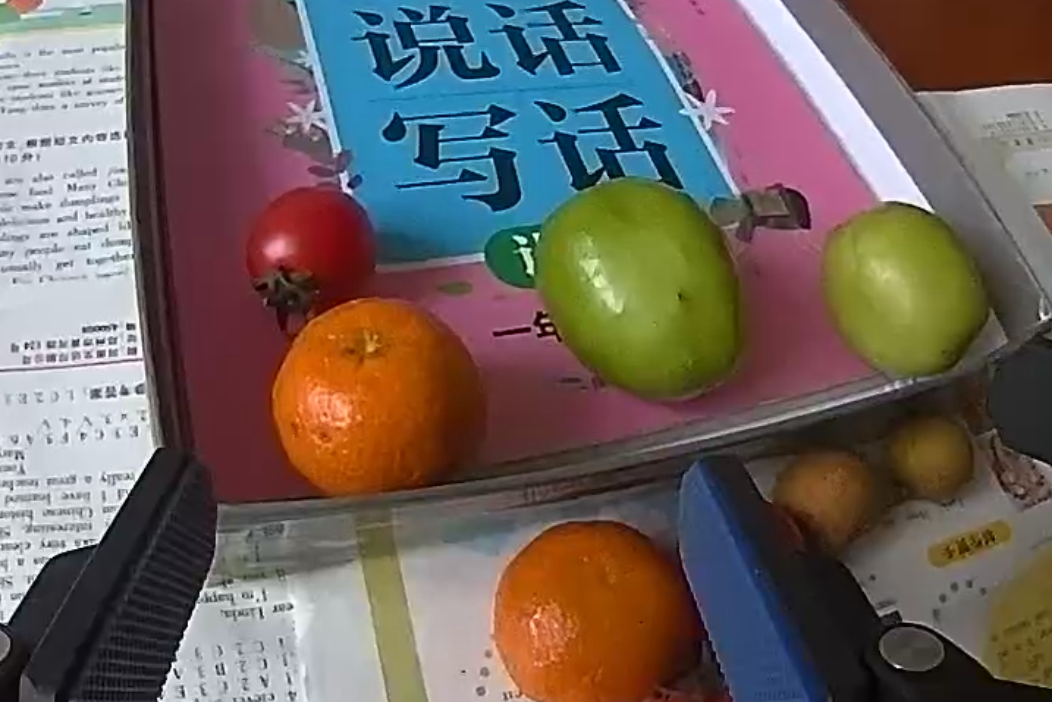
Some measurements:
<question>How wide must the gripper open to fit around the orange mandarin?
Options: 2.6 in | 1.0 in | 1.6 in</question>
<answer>1.6 in</answer>
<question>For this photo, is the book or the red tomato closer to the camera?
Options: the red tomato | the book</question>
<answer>the red tomato</answer>
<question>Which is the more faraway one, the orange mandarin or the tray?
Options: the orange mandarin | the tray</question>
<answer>the tray</answer>
